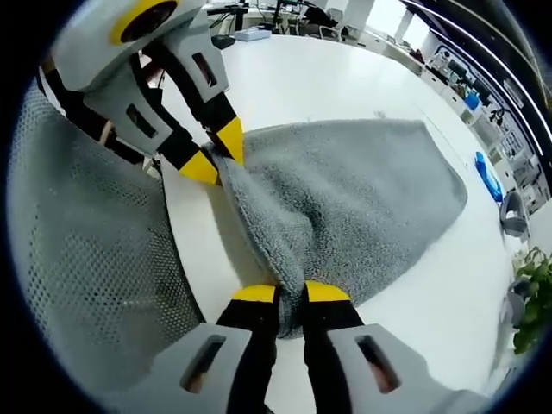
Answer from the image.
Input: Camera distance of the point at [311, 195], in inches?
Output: 5.6 in
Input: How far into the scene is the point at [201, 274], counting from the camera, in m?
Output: 0.119 m
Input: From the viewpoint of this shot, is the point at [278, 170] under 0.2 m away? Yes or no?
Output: Yes
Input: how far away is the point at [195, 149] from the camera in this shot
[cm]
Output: 11.1 cm
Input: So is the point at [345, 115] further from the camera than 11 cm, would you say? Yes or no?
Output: Yes
